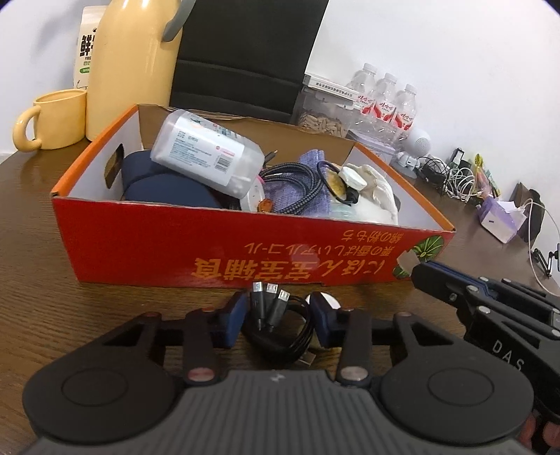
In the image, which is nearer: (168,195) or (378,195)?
(168,195)

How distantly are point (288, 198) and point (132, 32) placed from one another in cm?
30.5

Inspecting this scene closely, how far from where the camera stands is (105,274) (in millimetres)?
145

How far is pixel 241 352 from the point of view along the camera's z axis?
0.143 metres

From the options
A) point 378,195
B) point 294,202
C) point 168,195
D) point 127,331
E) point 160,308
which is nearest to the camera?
point 127,331

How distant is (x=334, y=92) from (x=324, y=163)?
0.251 m

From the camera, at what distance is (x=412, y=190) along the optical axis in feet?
0.916

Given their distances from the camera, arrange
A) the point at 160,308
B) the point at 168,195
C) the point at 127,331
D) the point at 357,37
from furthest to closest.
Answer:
the point at 357,37
the point at 168,195
the point at 160,308
the point at 127,331

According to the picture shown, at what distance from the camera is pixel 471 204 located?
0.664 meters

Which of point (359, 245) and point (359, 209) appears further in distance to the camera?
point (359, 209)

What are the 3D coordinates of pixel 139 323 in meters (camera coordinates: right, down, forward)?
(-0.052, 0.034, 0.084)

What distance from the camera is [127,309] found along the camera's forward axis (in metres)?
0.145

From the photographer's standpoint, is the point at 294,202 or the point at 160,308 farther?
the point at 294,202

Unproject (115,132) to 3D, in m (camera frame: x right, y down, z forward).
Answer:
(-0.153, -0.095, 0.197)

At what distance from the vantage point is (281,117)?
46.4 centimetres

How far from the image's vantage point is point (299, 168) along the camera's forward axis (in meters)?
0.240

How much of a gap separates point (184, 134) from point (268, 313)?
0.443 feet

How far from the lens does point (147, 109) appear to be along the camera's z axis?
0.893ft

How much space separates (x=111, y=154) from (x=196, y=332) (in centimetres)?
19.6

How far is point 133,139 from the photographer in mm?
261

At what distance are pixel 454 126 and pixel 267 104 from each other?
594 millimetres

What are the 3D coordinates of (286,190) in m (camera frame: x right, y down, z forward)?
(0.008, -0.041, 0.244)

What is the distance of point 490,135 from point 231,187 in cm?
94.4
